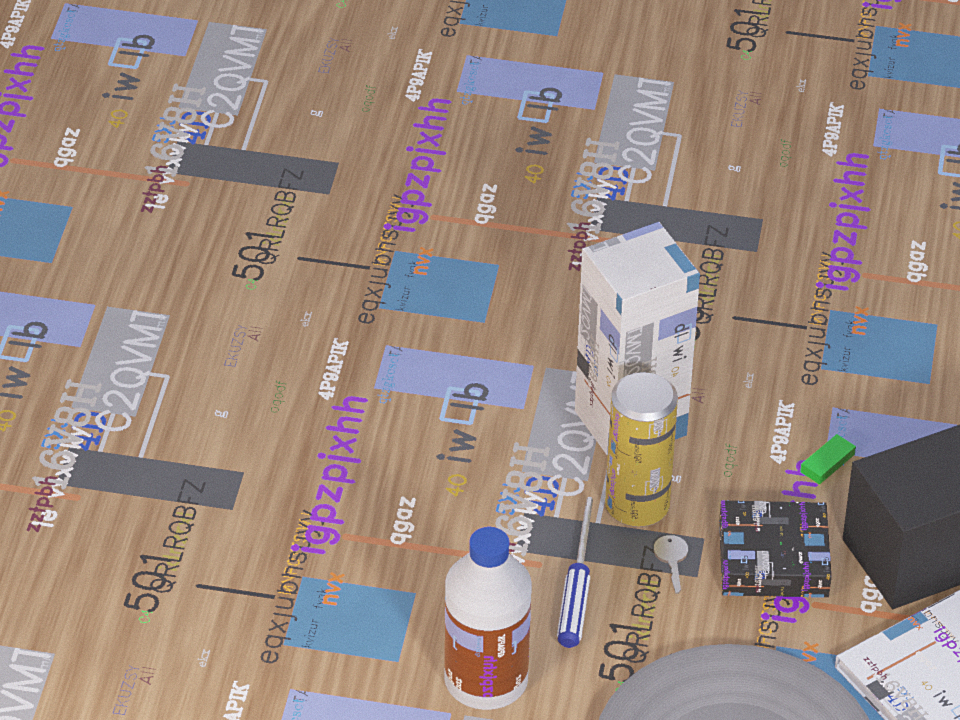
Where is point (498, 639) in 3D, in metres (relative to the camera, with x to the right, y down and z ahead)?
(0.014, 0.213, 2.771)

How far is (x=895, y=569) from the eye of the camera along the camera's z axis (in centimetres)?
287.6

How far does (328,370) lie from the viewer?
3084 millimetres

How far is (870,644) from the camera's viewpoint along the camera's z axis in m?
2.862

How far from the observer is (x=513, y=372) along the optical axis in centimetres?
308.5

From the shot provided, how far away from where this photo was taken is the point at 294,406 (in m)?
3.054

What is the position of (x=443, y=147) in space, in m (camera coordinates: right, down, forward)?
(-0.033, -0.192, 3.280)

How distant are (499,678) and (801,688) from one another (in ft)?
0.778

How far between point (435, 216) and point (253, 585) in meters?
0.454

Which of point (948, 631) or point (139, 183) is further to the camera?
point (139, 183)

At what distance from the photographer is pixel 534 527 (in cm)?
296.3

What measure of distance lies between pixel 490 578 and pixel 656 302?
29.3 centimetres

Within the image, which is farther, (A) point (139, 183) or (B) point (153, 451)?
(A) point (139, 183)

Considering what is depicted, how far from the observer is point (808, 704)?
9.267ft

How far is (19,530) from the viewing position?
9.688ft

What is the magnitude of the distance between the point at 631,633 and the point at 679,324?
25.3cm

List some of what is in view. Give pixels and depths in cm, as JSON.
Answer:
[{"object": "can", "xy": [641, 449], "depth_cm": 289.3}, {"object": "block", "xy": [828, 459], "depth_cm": 300.6}]
